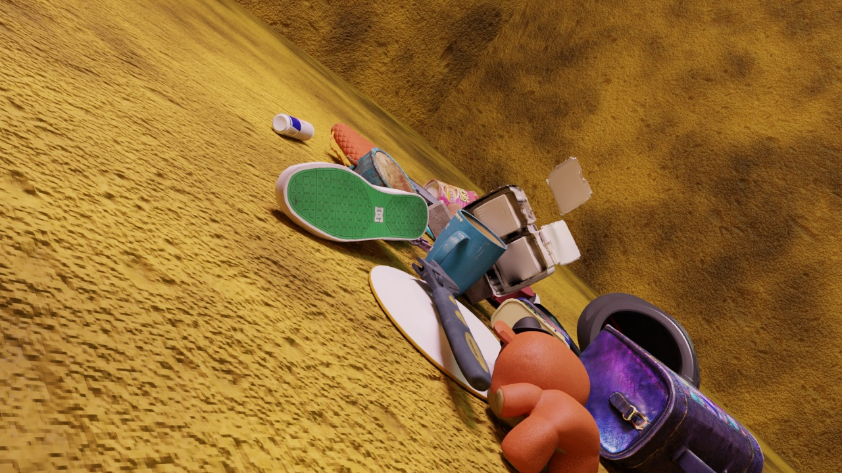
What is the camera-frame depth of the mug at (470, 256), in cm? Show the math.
Edge pixels: (502, 241), (458, 293)
Real size across the line of sight: about 9.2 cm
Apparent size = sqrt((502 - 458)^2 + (293 - 241)^2) = 68 px
Focal length: about 600 px
Distance from the camera = focal length * real size / apparent size = 600 * 9.2 / 68 = 81.2 cm
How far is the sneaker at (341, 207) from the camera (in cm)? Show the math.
Edge pixels: (277, 180), (422, 236)
Real size across the line of sight: about 18.5 cm
Apparent size = sqrt((422 - 277)^2 + (236 - 180)^2) = 155 px
Distance from the camera = focal length * real size / apparent size = 600 * 18.5 / 155 = 71.6 cm
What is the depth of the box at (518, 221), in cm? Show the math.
Edge pixels: (576, 158), (472, 301)
Real size across the line of sight: about 25.4 cm
Apparent size = sqrt((576 - 472)^2 + (301 - 158)^2) = 177 px
Distance from the camera = focal length * real size / apparent size = 600 * 25.4 / 177 = 86.1 cm
